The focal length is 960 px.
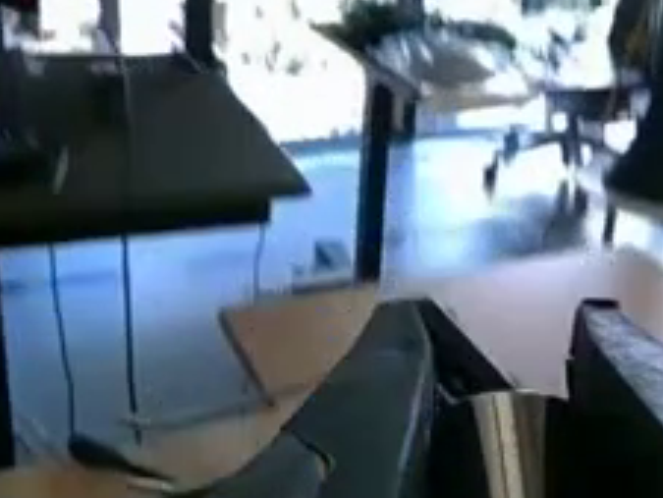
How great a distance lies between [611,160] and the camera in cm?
201.9

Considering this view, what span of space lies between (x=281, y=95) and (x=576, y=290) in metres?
2.316

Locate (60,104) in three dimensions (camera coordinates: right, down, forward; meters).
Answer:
(-0.344, -0.187, 1.248)

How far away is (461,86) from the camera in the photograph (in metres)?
2.180

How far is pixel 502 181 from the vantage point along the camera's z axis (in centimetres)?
347.2

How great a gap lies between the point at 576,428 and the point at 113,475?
869 millimetres

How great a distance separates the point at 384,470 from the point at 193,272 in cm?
280.2

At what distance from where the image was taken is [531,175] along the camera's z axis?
3.499 metres

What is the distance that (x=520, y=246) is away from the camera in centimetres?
299.4

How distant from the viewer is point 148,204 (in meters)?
1.026

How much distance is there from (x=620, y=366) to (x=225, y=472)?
848 mm

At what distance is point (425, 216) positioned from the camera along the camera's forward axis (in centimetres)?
317.0

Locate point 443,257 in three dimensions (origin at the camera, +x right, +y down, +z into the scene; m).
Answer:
(0.347, 0.024, 2.909)

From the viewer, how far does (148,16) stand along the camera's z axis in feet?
10.105

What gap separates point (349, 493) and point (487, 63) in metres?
2.322

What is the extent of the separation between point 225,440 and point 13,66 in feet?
1.928

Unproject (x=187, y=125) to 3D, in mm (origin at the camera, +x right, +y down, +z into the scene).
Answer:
(-180, -158, 1225)

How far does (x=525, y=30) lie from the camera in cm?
278.1
